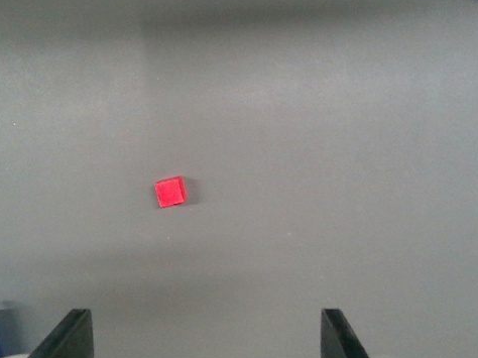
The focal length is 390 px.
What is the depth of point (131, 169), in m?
0.603
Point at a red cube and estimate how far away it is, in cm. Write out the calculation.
Location: (169, 192)
Endpoints: (157, 195), (184, 188)
Span in pixels = sqrt((184 - 157)**2 + (195 - 188)**2) = 28 px
True span ~ 4.3 cm
Depth = focal length * true span / span in pixels = 390 * 4.3 / 28 = 59.9 cm
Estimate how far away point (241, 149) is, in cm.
59.5
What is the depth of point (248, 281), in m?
0.620
